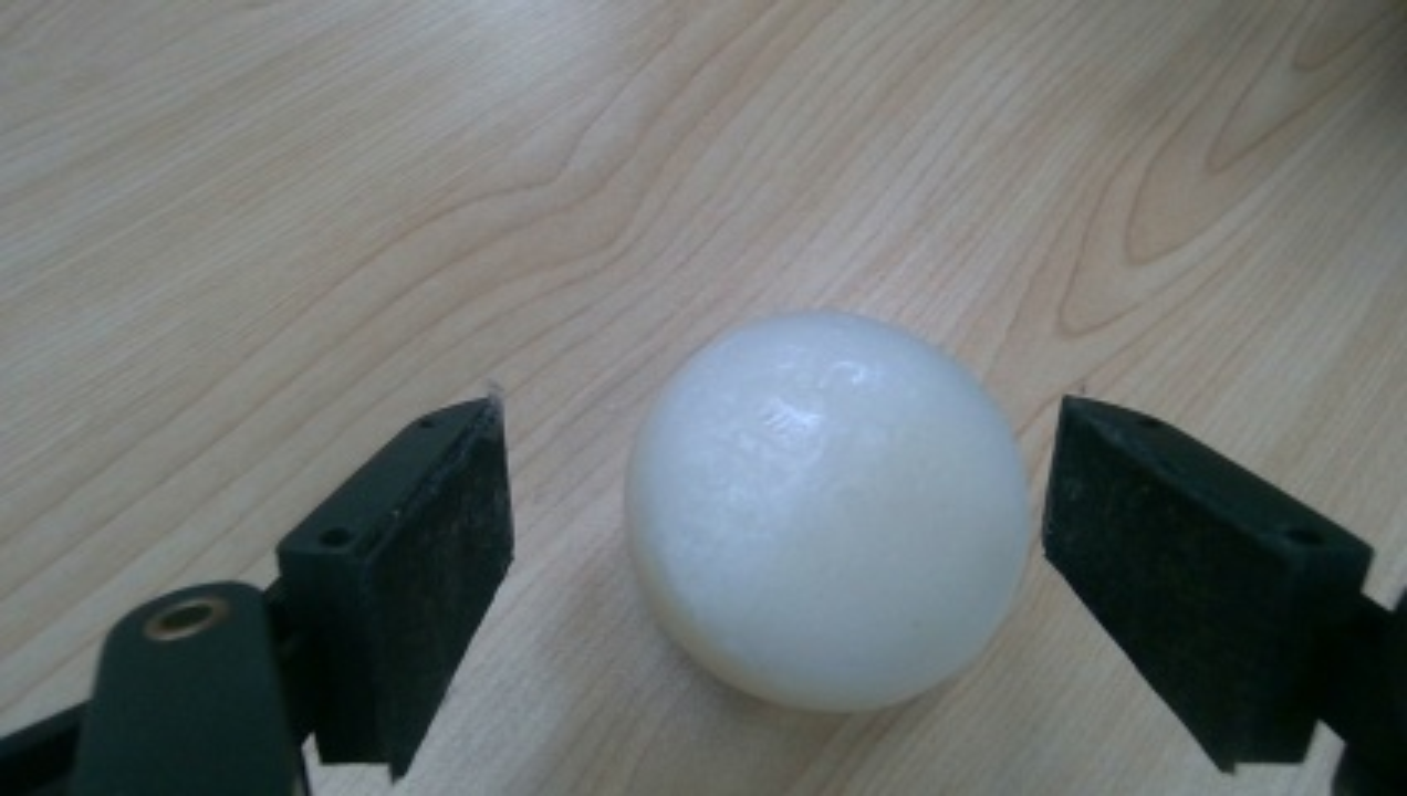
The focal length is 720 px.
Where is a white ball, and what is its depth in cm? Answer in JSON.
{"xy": [827, 519], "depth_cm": 10.6}
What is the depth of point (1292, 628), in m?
0.063
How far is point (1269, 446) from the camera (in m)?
0.151
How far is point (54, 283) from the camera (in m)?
0.166
